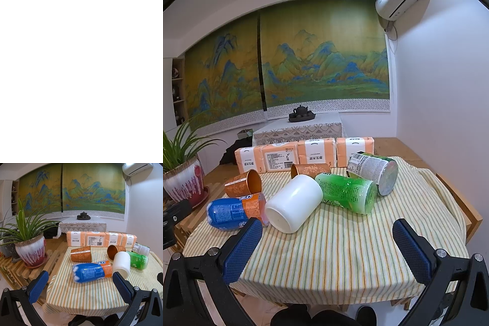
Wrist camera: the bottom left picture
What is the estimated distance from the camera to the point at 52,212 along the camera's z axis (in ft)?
5.448

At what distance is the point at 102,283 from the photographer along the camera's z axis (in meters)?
0.233

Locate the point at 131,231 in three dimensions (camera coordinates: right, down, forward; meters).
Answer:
(1.124, -0.307, 1.471)

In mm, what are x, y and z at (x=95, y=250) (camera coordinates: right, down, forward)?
(80, 33, 429)

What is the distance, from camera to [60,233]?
3.822 feet

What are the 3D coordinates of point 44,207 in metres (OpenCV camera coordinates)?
(-0.909, -0.947, 1.602)

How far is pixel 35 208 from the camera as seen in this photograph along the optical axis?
1613 millimetres

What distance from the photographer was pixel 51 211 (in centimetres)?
166.0

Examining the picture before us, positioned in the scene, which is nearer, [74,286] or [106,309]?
[106,309]

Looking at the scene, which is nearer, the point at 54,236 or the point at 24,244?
the point at 24,244

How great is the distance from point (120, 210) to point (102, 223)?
94.4 cm

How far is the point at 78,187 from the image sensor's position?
1378 millimetres

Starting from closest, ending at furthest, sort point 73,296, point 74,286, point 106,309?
point 106,309, point 73,296, point 74,286

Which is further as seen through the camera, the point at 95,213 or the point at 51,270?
the point at 95,213

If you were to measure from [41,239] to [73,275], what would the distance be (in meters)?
0.212

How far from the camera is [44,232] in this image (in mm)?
1374

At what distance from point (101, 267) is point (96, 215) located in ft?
5.451

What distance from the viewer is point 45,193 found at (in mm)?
1432

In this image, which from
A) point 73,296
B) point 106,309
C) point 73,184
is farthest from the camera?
point 73,184

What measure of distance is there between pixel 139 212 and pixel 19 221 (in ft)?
5.453

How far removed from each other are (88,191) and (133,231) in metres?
1.305

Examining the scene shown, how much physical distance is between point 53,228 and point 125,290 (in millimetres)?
1420

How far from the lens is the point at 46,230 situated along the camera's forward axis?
135.6 cm
